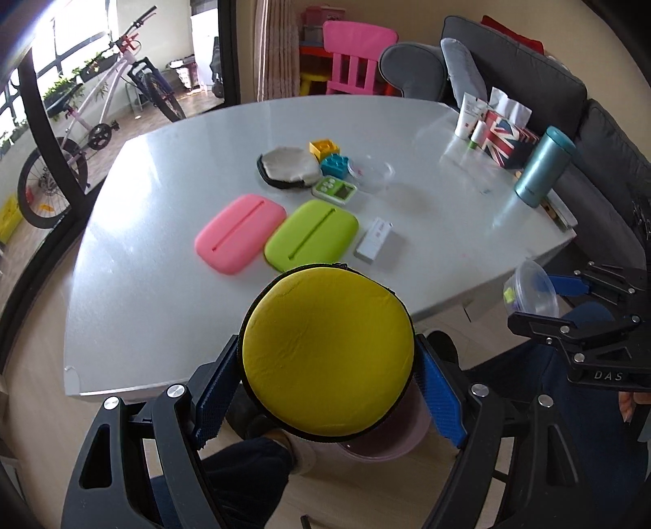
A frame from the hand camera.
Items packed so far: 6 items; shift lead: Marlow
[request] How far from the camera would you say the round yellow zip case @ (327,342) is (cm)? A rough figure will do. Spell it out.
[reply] nine centimetres
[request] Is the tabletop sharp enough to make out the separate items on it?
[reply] Yes, the items on the tabletop are clear and easy to tell apart.
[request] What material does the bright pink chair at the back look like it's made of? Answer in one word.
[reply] Plastic
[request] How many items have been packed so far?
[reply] 6 items
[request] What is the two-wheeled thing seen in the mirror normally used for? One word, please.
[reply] Riding
